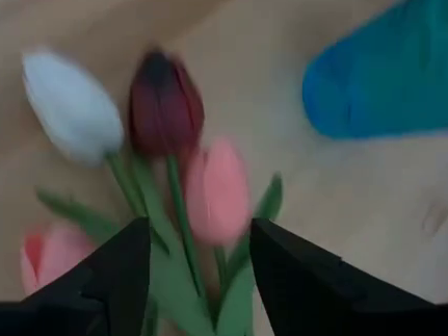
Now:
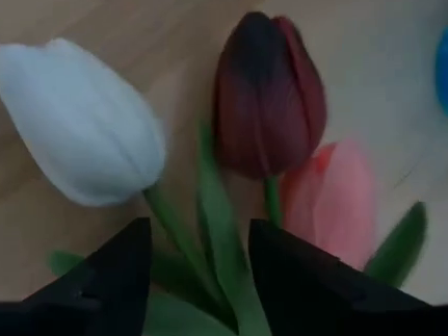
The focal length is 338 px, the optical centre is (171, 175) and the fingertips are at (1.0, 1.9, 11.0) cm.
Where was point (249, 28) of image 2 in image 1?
[151, 59]
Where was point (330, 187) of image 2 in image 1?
[213, 168]
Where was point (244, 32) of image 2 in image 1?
[148, 61]
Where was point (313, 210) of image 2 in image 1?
[203, 182]
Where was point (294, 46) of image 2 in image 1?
[180, 72]
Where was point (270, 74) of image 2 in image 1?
[165, 87]
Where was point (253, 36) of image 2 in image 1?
[154, 64]
